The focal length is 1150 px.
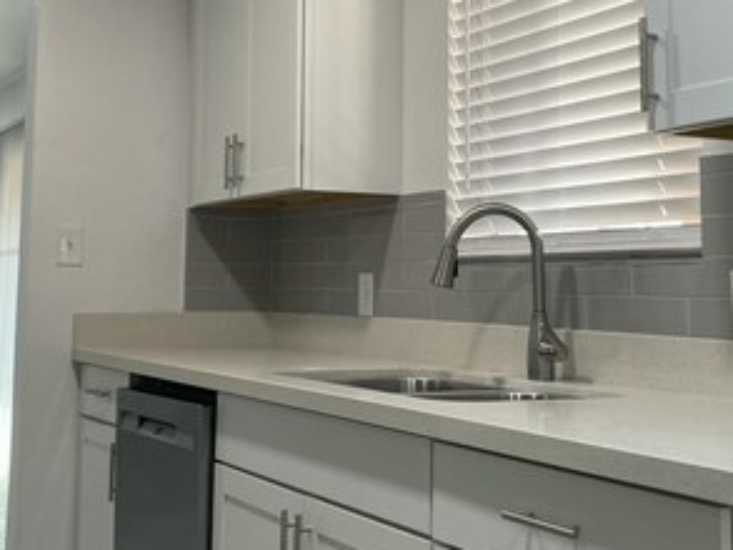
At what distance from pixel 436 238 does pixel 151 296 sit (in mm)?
1046

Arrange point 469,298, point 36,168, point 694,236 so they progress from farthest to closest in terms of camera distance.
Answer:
1. point 36,168
2. point 469,298
3. point 694,236

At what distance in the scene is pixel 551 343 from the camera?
2417 mm

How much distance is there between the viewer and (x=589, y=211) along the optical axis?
8.22ft

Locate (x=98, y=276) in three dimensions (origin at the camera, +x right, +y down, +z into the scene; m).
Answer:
(-0.81, 0.00, 3.50)

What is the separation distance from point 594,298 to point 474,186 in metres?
0.56

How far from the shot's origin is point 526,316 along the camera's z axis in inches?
104

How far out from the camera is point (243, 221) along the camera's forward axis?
374 cm

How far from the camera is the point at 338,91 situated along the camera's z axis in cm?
304

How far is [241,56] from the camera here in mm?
3295

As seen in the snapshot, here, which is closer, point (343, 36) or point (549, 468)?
point (549, 468)

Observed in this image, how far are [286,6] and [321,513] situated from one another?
152cm

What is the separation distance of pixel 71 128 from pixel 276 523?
65.6 inches

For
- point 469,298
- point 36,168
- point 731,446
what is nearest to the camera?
point 731,446

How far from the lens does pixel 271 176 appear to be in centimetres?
313

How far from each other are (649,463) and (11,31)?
4942 mm

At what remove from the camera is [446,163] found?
296 cm

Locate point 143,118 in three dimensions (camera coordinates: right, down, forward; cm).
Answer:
(-70, -49, 356)

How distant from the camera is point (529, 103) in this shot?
8.74ft

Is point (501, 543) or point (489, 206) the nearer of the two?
point (501, 543)

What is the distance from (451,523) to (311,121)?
1520mm

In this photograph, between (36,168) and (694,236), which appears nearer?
(694,236)

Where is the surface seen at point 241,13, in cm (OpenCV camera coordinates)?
(-37, -76, 330)
